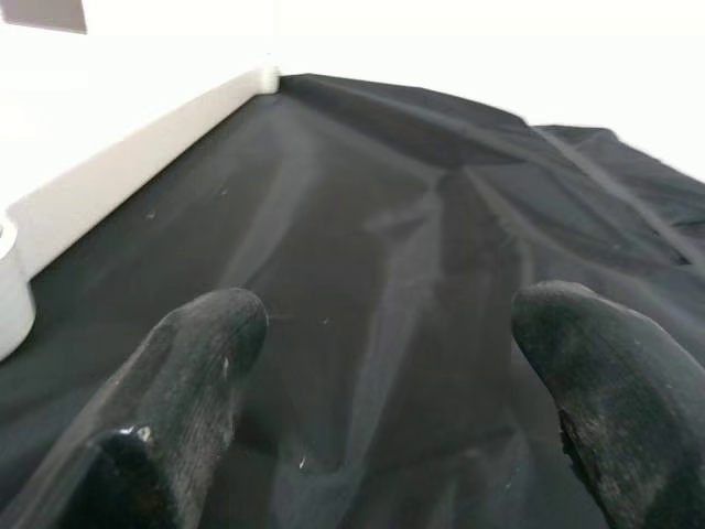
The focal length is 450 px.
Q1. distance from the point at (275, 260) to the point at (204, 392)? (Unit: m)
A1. 0.147 meters

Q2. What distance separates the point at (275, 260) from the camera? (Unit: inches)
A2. 8.3 inches

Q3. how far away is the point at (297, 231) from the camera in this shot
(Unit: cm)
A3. 23.5 centimeters

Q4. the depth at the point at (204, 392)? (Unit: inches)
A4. 2.6 inches

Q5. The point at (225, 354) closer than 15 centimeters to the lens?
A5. yep

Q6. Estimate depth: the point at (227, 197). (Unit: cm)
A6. 26.2 centimeters

